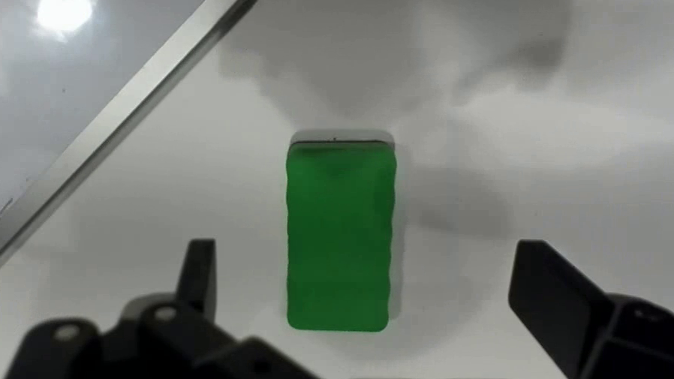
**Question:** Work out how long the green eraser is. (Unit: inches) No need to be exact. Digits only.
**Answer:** 4

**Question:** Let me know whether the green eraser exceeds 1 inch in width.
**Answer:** Yep.

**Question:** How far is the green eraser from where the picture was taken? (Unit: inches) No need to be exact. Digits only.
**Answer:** 11

